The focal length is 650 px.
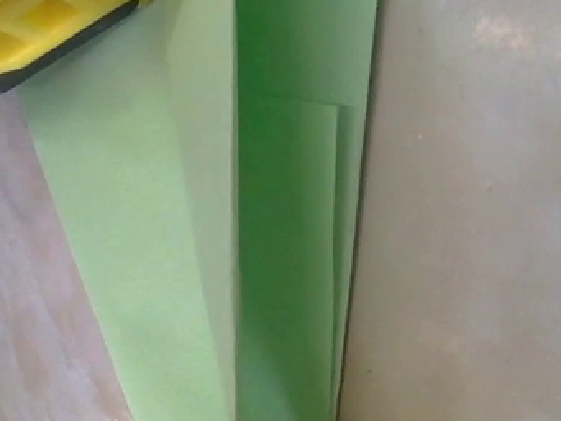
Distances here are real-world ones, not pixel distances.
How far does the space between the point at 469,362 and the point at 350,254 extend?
0.02m

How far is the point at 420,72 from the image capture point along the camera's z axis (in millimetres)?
75

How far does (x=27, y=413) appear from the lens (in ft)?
0.59

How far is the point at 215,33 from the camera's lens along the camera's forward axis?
0.308 ft

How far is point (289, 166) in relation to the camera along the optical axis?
0.294ft

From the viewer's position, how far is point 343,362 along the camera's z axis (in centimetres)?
8.7

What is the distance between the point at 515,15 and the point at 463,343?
0.115 ft

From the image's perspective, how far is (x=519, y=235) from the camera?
0.07 metres

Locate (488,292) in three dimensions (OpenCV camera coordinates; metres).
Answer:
(0.022, 0.009, 0.071)

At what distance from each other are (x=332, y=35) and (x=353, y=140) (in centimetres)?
1.4

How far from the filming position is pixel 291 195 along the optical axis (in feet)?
0.30

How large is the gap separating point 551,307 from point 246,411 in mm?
52

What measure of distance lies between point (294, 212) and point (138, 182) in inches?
1.71

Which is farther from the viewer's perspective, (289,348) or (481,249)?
(289,348)

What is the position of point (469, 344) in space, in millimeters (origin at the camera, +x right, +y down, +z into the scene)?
(21, 15, 73)

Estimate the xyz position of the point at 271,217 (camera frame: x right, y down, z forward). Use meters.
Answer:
(-0.001, 0.001, 0.093)

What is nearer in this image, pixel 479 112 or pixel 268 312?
pixel 479 112

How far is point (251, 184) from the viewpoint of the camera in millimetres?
96

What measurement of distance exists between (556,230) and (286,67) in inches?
1.65

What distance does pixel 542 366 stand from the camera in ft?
0.22

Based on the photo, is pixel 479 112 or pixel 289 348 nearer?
pixel 479 112
